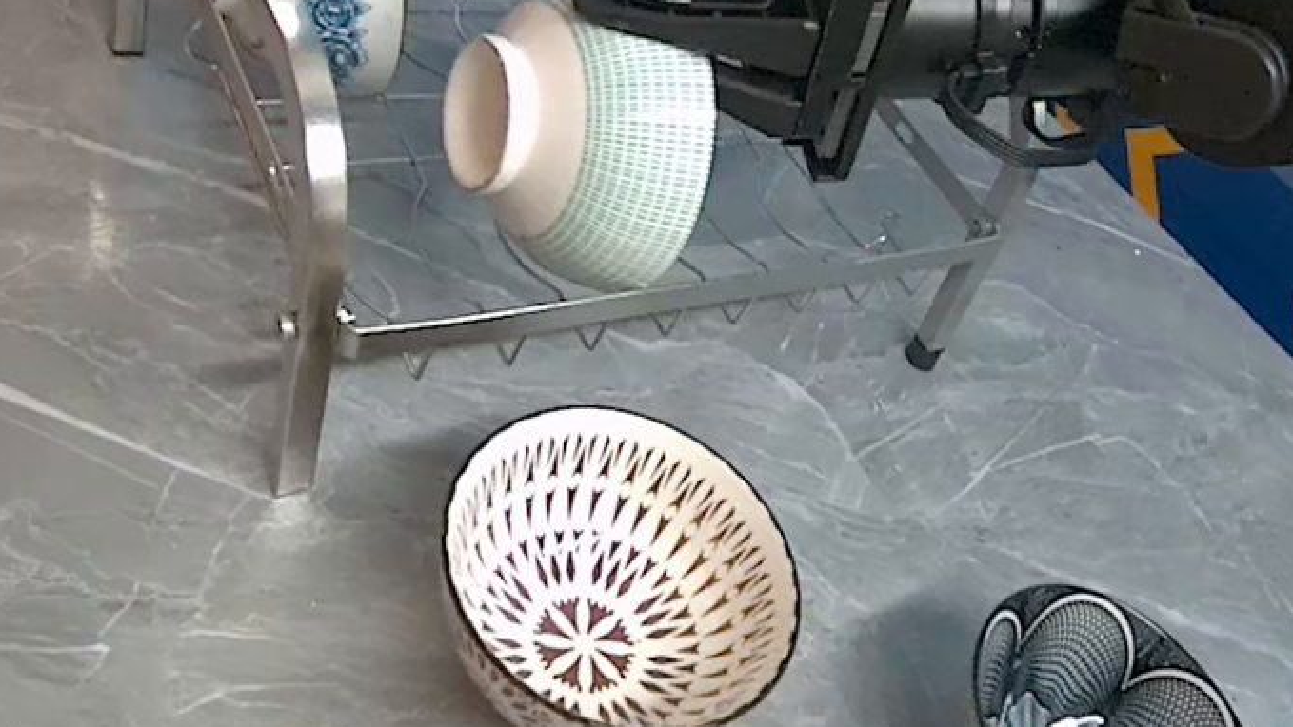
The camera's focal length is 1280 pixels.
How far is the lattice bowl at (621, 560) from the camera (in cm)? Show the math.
Physical span ≈ 10.6 cm
Edge pixels: (454, 601), (790, 558)
Span in the image = √((790 - 454)² + (601 - 558)²) = 339 px
Depth = focal length × physical span / span in the image = 1280 × 10.6 / 339 = 40.0 cm
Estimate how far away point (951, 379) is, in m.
0.619
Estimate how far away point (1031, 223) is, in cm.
76.4
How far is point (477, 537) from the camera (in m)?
0.395
